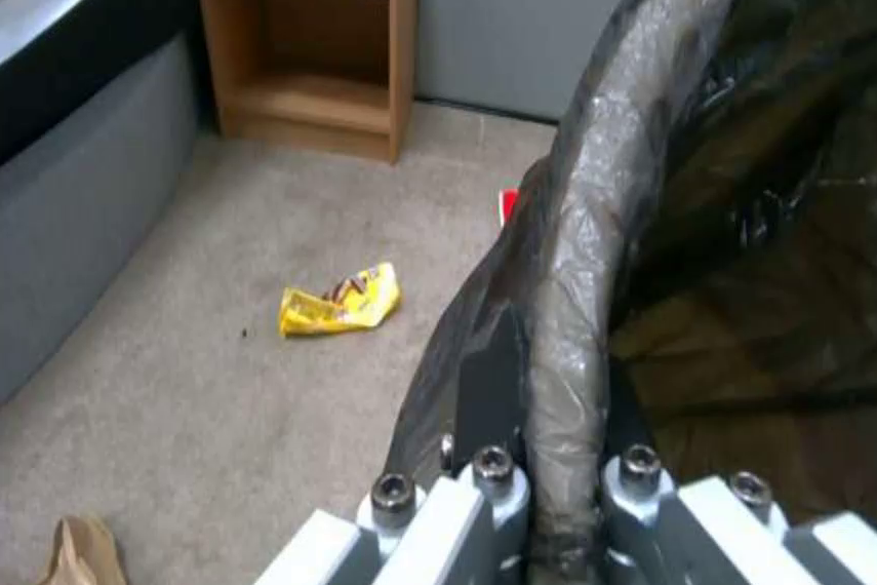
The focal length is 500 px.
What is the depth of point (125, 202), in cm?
78.0
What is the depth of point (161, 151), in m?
0.876
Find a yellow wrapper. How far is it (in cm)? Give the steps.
Pixel: (366, 297)
Endpoints: (278, 321), (399, 289)
Apparent size = √((399 - 278)² + (321 - 289)²) = 125 px
True size ≈ 18.4 cm
Depth = focal length · true size / apparent size = 500 · 18.4 / 125 = 73.6 cm
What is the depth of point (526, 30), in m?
1.247
